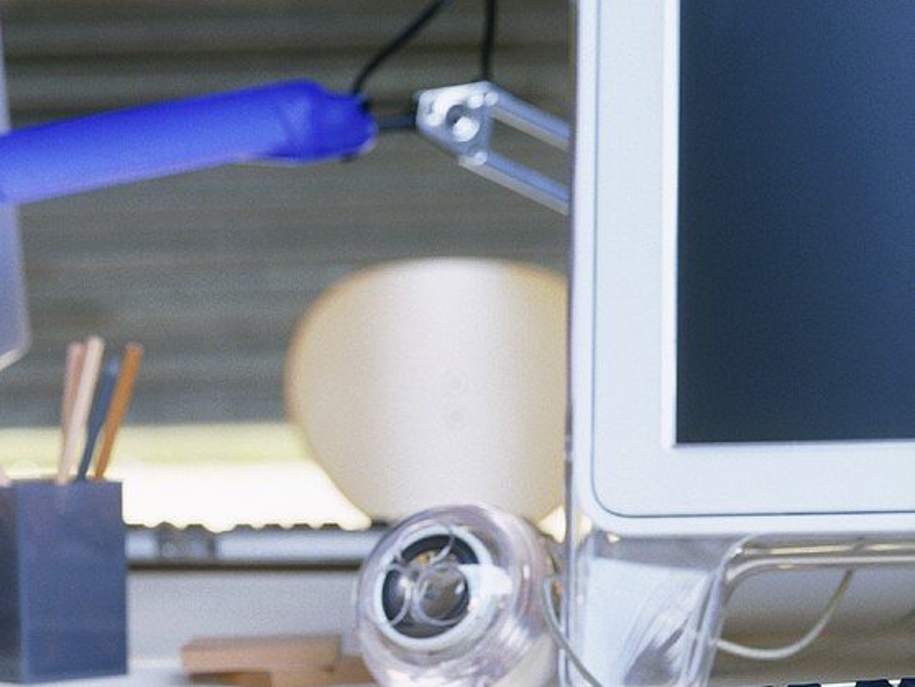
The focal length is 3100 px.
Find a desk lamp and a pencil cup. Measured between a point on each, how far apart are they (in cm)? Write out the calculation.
Desk lamp: pixel (243, 135), depth ≈ 156.0 cm
Pencil cup: pixel (38, 580), depth ≈ 157.5 cm
Gap across the image ≈ 24.7 cm
Depth gap = 157.5 - 156.0 = 1.5 cm
Straight-line distance = √(gap across the image² + depth gap²) = √(24.7² + 1.5²) = 24.7 cm
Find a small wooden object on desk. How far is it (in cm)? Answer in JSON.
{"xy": [273, 661], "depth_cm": 154.4}
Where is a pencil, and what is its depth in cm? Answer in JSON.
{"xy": [81, 406], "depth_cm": 163.0}
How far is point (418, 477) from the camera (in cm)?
255.3
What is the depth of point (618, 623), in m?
1.449
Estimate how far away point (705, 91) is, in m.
1.403
